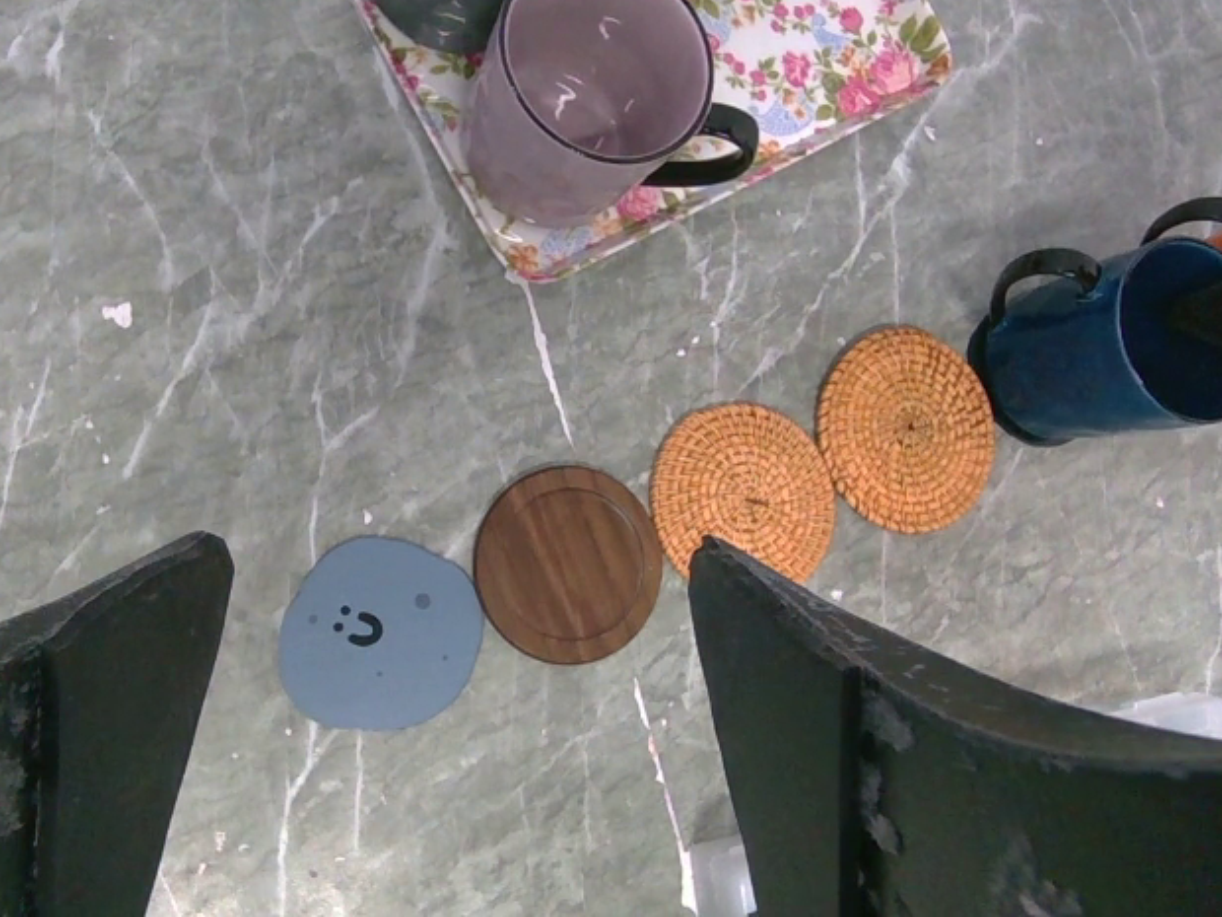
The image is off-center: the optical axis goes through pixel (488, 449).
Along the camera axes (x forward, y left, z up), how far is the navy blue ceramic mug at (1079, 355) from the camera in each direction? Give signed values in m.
(0.403, -0.282, 0.044)
